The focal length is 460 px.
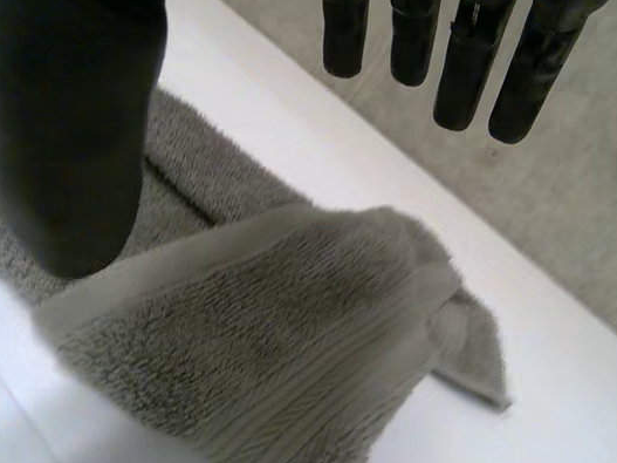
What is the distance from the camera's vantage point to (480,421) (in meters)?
0.278

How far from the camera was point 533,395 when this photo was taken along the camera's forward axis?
330 mm

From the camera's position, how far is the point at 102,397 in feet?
0.591

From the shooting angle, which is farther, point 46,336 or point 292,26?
point 292,26

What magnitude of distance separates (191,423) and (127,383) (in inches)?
1.12

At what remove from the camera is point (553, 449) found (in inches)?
11.54

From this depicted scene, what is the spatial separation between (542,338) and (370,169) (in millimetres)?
248

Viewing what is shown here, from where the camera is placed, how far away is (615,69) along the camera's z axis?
1.587ft

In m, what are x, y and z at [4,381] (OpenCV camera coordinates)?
(-0.108, 0.053, 0.169)

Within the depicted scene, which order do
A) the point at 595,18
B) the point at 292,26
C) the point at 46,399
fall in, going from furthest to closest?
the point at 292,26, the point at 595,18, the point at 46,399

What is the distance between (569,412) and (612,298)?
0.873 ft

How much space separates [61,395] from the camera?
17.4cm

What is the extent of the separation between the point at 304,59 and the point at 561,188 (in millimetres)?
402

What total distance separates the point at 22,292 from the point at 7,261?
15mm

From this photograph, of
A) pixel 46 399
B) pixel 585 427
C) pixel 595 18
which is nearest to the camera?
pixel 46 399

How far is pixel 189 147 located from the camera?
0.839 ft

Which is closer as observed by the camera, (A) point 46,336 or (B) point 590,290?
(A) point 46,336

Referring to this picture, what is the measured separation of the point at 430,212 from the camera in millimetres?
517

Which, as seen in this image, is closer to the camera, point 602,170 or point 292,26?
point 602,170

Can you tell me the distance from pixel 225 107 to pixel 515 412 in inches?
14.16

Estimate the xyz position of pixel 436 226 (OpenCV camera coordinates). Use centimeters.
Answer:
(13.9, -0.5, 49.6)

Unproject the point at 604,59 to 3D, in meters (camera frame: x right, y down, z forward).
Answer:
(0.329, -0.191, 0.487)

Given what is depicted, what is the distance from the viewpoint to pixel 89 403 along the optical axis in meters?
0.176
